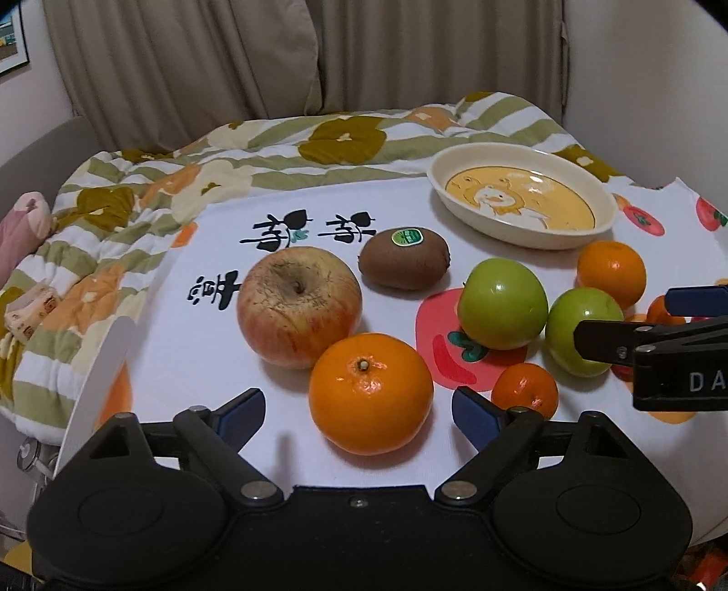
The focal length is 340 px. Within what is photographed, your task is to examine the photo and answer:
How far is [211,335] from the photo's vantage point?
23.9 centimetres

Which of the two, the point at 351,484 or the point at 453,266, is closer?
the point at 351,484

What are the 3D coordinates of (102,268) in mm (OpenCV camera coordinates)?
(-659, -122, 685)

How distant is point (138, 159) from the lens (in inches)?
42.18

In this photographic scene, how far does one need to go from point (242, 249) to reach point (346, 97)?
1168mm

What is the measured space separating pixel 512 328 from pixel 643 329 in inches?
3.36

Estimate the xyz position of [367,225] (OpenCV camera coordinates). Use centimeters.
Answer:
(0.9, -8.5, 31.2)

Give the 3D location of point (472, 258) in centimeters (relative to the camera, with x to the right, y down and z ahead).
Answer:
(9.4, -4.7, 26.5)

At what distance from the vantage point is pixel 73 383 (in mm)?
470

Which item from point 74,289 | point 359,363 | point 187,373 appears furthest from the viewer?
point 74,289

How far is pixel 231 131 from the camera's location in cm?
109.9

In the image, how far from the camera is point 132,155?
107.8 centimetres

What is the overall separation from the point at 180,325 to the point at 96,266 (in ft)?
2.36

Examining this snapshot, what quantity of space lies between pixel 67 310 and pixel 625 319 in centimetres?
93.6

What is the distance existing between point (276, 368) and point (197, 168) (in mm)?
938

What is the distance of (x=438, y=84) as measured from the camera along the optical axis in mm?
1119

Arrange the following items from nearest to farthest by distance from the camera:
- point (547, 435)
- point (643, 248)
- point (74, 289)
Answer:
point (547, 435) → point (643, 248) → point (74, 289)

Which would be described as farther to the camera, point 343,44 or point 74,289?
point 343,44

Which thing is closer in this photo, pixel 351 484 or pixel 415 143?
pixel 351 484

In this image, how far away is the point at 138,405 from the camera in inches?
7.87

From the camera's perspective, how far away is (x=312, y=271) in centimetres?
18.5

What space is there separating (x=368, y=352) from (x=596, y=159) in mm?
979

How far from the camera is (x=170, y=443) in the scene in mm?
86
